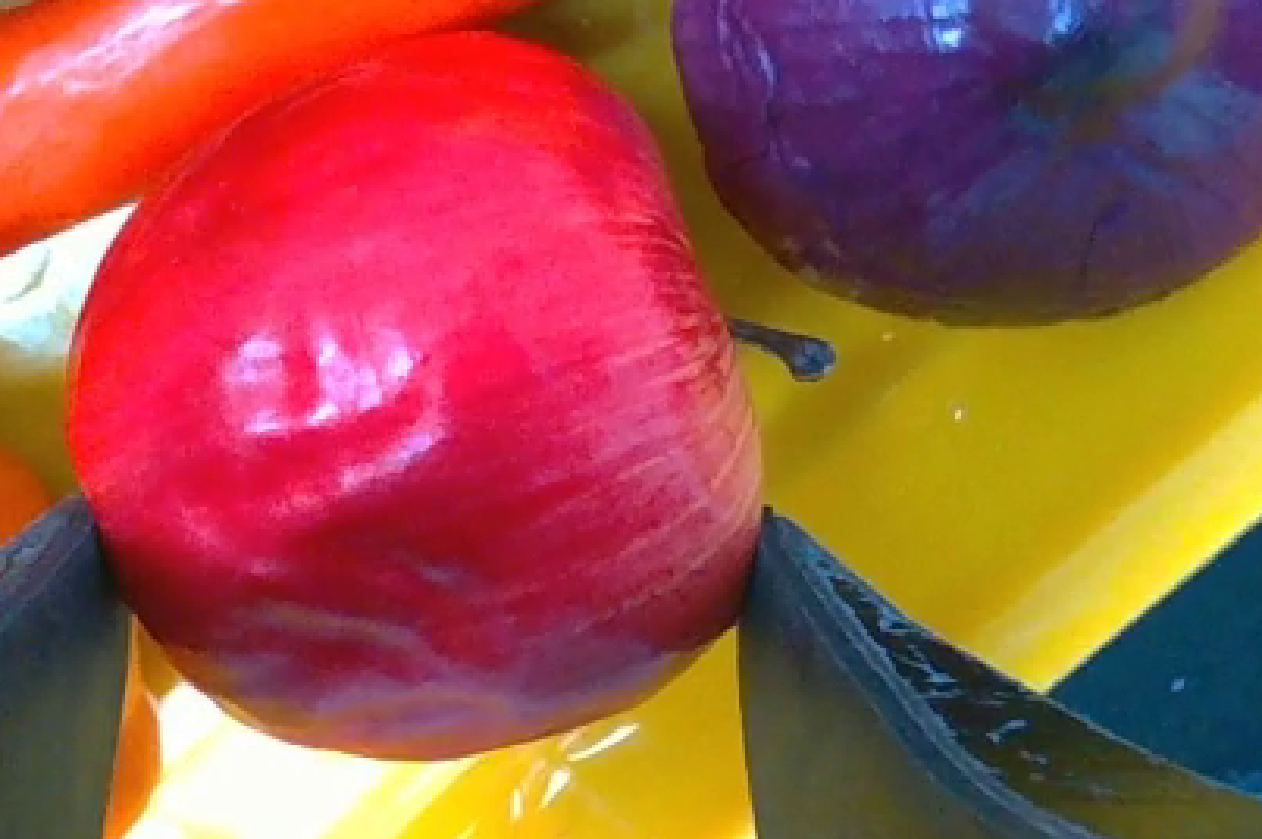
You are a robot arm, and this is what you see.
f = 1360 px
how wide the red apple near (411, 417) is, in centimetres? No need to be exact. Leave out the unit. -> 6
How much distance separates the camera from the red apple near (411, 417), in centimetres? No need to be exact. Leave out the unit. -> 11
